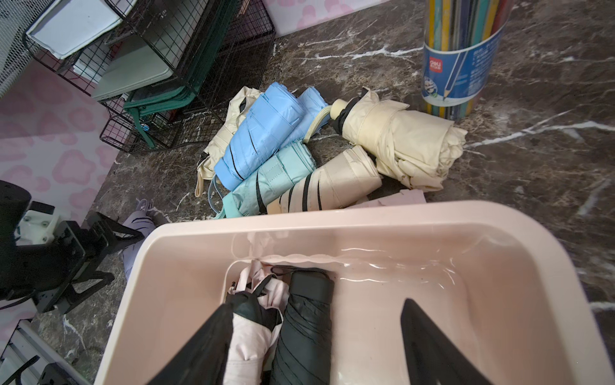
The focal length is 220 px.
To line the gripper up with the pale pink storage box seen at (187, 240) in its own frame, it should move 12 cm to the left and 4 cm down.
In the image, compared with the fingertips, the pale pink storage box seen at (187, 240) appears higher.
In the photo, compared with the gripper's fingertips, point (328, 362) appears lower.
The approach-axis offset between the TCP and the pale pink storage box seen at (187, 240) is 10 cm.
